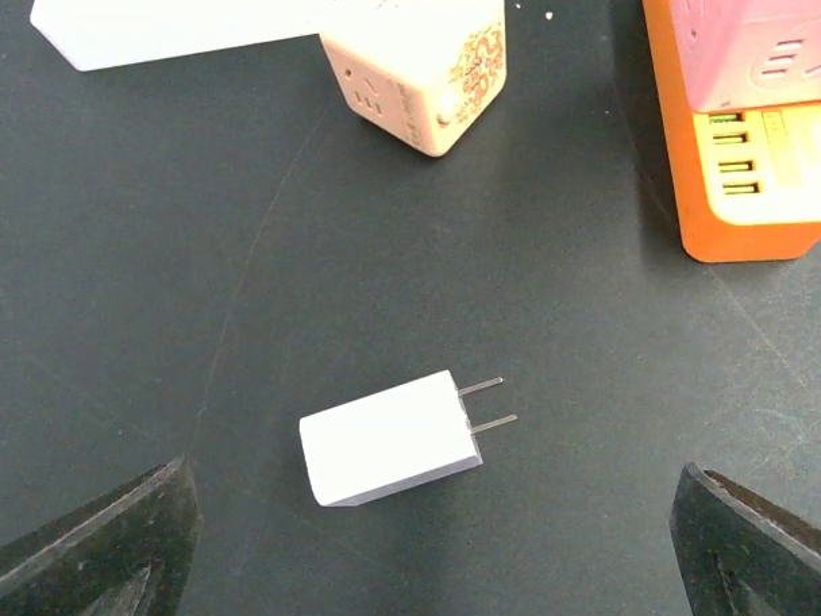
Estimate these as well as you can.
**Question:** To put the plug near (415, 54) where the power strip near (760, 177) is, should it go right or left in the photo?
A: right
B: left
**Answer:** A

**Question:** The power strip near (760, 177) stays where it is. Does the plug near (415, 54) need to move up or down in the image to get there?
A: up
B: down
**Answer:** B

